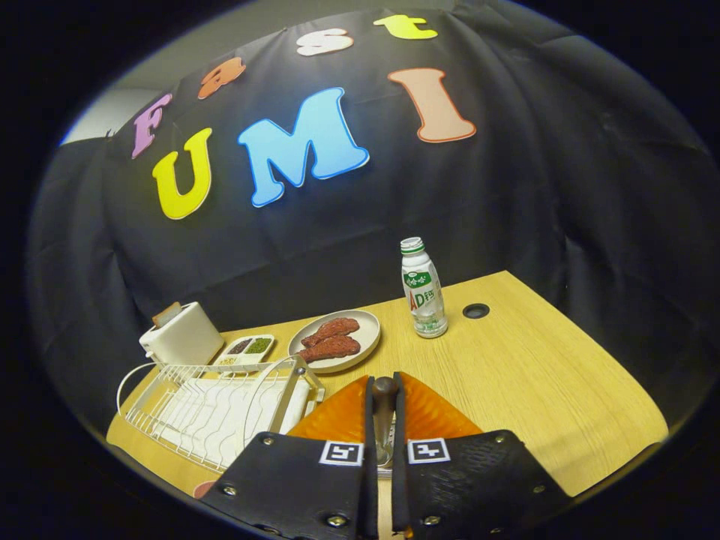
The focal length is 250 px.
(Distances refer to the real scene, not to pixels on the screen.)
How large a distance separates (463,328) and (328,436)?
1.201 feet

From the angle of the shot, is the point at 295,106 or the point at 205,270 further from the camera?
the point at 205,270

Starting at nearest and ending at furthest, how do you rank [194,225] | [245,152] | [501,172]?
[501,172] → [245,152] → [194,225]

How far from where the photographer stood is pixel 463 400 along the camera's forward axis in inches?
9.16

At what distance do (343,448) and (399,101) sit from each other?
0.657 m

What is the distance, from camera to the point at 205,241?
0.619 meters

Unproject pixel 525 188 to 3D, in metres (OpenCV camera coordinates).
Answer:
(0.405, -0.242, 0.481)

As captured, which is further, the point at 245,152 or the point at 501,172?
the point at 245,152

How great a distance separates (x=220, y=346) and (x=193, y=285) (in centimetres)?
25.7

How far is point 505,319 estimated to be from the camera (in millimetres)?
357

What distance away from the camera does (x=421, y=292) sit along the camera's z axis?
1.164 feet

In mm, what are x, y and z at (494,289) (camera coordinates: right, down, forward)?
(291, 46, 475)

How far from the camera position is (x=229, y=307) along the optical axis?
675 millimetres

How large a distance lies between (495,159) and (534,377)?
1.756ft

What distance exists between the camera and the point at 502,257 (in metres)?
0.543

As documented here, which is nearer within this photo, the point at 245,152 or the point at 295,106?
the point at 295,106

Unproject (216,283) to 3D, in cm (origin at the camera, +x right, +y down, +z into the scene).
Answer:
(-43.8, 4.0, 65.5)

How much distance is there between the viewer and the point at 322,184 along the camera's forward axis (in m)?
0.537

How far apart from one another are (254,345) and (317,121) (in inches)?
24.87

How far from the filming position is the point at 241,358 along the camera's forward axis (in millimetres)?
475

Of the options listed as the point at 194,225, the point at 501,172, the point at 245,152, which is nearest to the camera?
the point at 501,172

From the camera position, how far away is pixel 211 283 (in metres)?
0.657

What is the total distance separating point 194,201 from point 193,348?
0.470 metres
